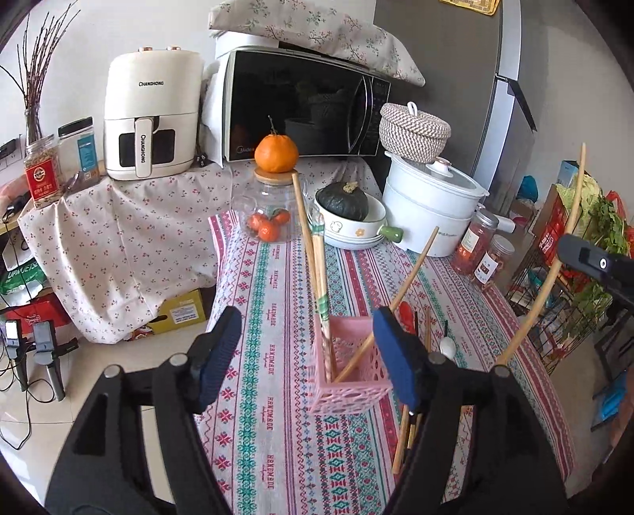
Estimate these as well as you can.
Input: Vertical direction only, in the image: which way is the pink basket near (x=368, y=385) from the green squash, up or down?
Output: down
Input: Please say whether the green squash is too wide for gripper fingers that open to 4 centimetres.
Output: Yes.
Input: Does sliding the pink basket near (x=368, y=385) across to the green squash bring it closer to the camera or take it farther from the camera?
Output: farther
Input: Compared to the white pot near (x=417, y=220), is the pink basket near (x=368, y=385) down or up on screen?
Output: down
